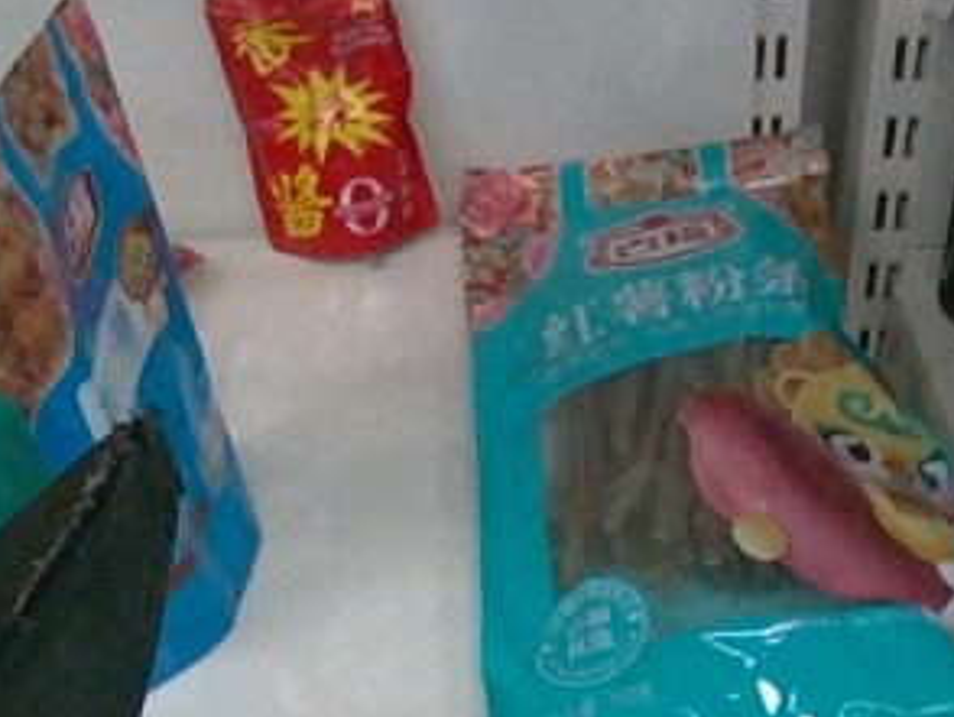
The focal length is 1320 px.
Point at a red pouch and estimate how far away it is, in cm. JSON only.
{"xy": [316, 66], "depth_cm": 67.4}
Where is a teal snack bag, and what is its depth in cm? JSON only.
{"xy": [747, 579], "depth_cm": 45.6}
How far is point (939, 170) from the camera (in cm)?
75.4
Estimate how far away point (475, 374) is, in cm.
59.6
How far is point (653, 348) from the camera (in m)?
0.57
